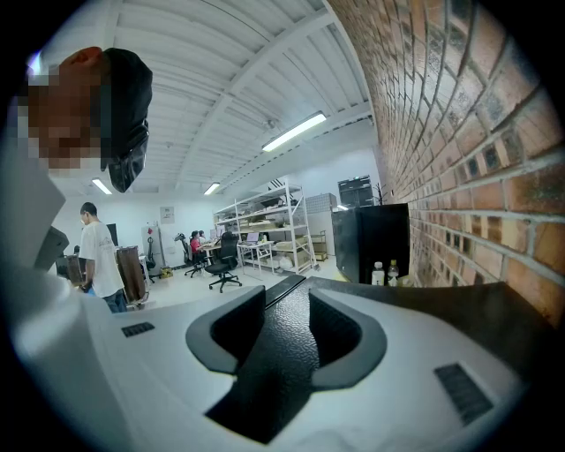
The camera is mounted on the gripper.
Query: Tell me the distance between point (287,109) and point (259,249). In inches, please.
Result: Straight line: 113.8 inches.
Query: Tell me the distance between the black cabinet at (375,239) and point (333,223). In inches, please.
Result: Straight line: 16.9 inches.
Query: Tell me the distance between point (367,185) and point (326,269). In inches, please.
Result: Straight line: 90.4 inches.
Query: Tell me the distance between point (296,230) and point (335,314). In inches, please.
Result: Straight line: 135.0 inches.
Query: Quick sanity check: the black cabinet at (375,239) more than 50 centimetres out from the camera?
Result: Yep.
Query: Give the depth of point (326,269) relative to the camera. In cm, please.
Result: I'd say 281.5 centimetres.
